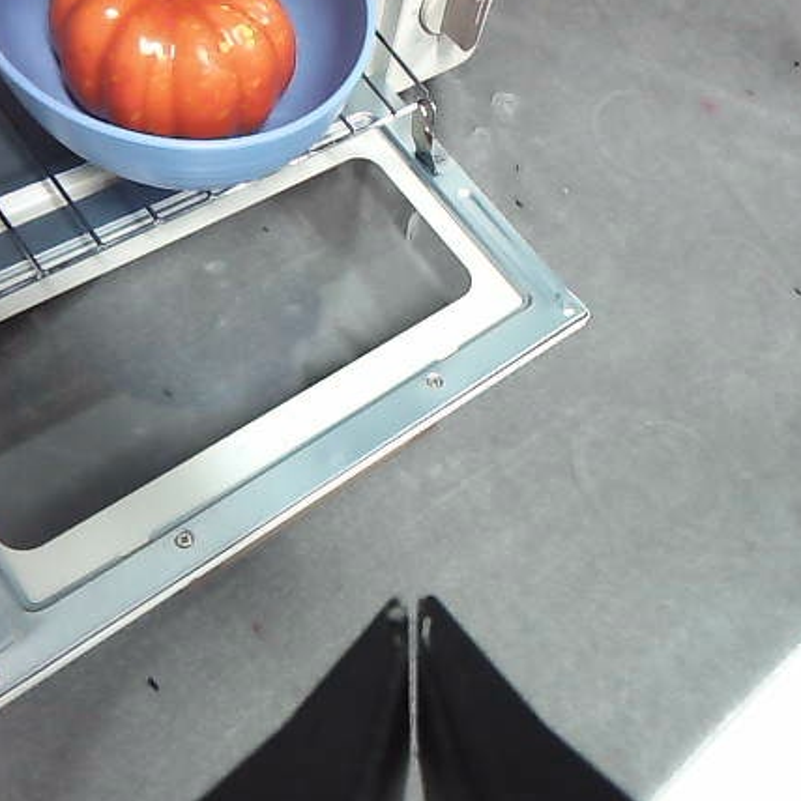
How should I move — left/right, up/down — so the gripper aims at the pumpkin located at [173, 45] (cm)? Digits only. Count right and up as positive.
(-8.2, 8.9)
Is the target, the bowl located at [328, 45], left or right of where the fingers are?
left
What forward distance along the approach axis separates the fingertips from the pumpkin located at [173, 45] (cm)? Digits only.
20.0
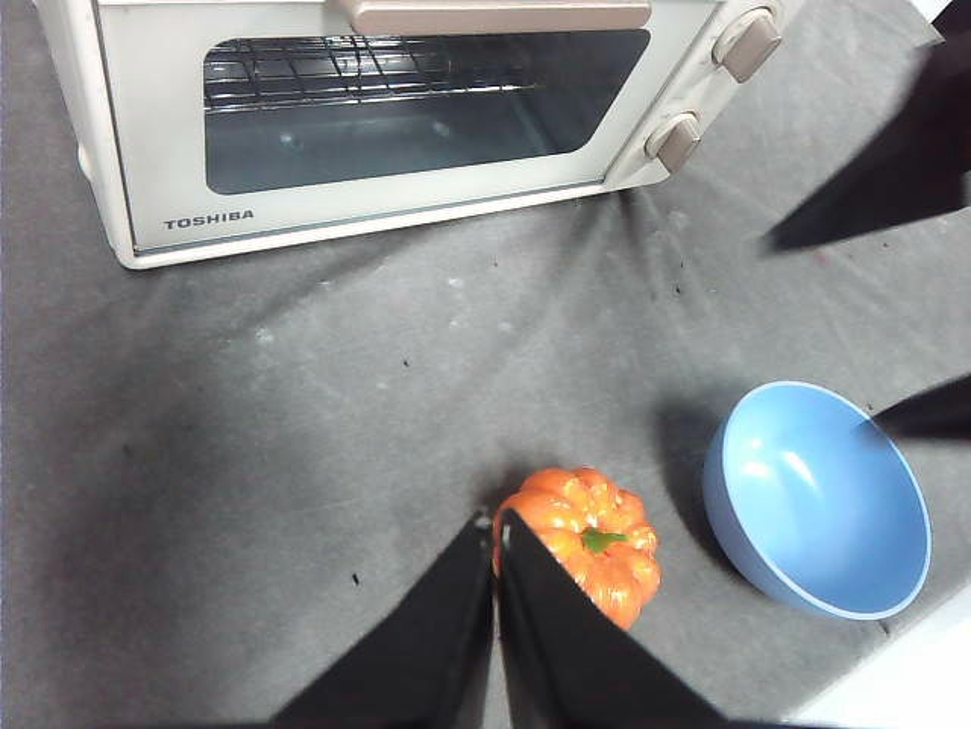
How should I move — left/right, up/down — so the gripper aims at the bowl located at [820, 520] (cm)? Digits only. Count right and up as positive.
(20.4, -17.3)
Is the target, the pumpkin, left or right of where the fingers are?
right
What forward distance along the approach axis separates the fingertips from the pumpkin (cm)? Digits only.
15.3
